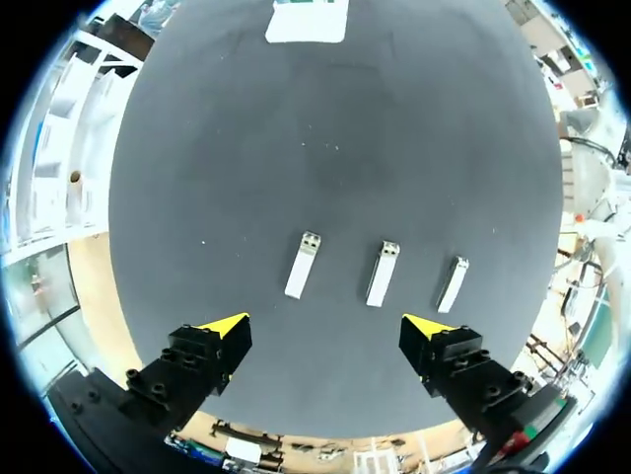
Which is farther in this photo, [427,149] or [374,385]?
[374,385]

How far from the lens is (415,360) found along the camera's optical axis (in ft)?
0.24

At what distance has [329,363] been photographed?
19.5cm

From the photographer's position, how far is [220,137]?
156 mm

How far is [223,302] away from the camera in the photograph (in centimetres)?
18.4

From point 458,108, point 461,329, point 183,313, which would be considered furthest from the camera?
point 183,313

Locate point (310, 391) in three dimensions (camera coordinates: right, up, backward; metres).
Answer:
(-0.018, -0.181, -0.202)

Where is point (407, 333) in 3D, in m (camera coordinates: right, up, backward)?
(0.039, -0.044, -0.087)

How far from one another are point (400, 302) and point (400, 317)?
1.7 centimetres

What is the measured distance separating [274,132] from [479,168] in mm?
201

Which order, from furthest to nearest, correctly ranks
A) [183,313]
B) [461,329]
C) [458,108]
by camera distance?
1. [183,313]
2. [458,108]
3. [461,329]

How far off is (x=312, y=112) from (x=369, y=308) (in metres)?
0.18

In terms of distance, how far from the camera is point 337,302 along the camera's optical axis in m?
0.18

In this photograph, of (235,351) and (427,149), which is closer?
(235,351)

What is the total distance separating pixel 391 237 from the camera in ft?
0.56

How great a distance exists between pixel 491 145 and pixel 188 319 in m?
0.39

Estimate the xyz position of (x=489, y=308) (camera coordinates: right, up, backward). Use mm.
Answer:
(202, -82, -186)

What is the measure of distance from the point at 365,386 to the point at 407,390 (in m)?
0.06

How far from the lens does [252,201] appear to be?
0.549 ft

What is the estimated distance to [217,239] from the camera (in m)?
0.17

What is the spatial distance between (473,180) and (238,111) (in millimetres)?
235

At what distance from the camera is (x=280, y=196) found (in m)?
0.17
